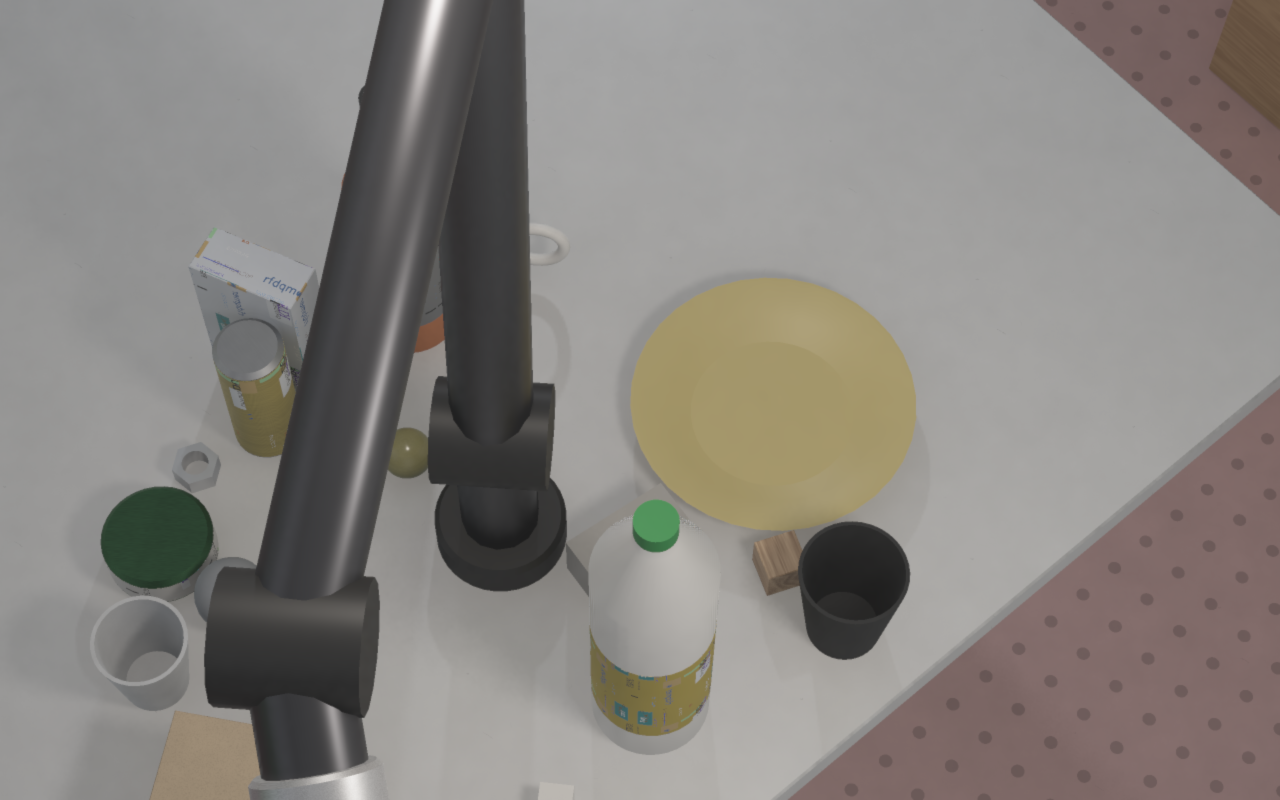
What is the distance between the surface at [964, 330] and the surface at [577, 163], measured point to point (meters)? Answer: 0.35 m
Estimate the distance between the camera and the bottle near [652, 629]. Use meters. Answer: 1.64 m
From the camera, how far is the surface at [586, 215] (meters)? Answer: 2.06 m
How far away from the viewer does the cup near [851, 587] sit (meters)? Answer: 1.90 m
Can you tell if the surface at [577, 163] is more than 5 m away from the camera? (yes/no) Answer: No
